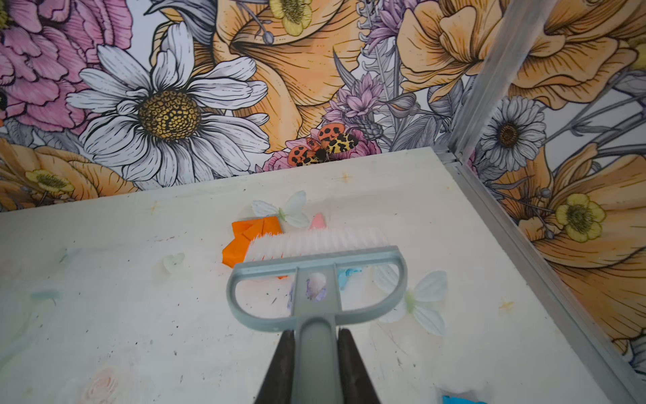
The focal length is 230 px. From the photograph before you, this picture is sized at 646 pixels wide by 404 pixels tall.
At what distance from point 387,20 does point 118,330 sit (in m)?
0.56

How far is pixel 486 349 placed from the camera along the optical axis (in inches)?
10.70

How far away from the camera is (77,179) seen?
0.44 meters

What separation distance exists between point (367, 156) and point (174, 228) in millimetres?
399

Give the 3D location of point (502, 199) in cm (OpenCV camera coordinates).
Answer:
(36.7, -2.6, 44.5)

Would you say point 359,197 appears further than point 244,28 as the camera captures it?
Yes

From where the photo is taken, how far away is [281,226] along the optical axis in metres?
0.39

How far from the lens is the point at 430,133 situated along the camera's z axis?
0.50 metres

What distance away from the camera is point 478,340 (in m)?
0.28

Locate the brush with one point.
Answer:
(316, 258)

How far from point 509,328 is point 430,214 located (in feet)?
0.58

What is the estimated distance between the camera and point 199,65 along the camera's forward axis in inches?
13.19

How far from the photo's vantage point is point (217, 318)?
0.31 metres

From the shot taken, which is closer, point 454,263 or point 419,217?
point 454,263

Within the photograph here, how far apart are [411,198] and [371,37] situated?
0.25 meters

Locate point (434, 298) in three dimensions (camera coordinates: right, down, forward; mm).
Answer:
(161, 108, 309)

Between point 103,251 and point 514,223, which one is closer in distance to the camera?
point 103,251

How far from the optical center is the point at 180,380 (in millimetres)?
271
